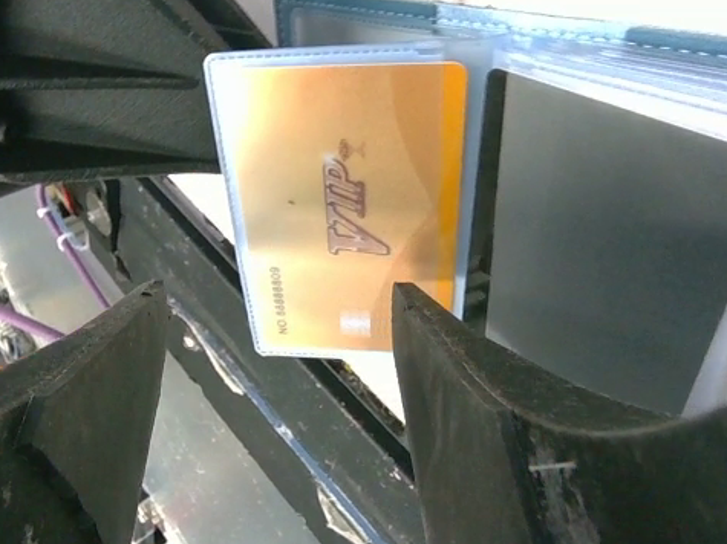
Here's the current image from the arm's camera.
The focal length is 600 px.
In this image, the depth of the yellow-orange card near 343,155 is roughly 13.8 centimetres.
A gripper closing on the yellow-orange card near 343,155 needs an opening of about 5.6 centimetres.
